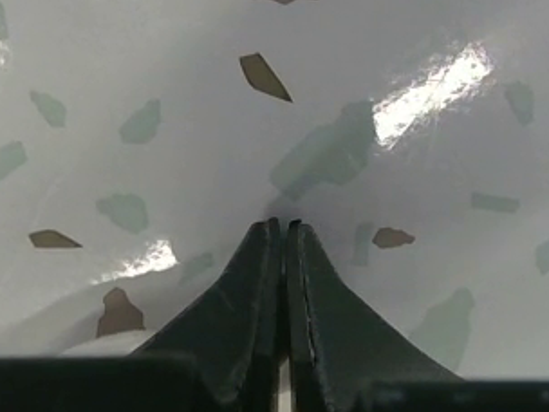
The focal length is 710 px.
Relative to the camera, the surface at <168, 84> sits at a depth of 5 inches.
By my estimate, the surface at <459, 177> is 6 inches from the camera.
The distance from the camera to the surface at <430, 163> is 6 inches.
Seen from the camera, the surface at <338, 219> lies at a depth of 6 inches.
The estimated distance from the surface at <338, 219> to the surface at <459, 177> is 1 inch.
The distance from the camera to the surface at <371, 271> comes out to 6 inches.
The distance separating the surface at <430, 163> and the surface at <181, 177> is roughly 2 inches.
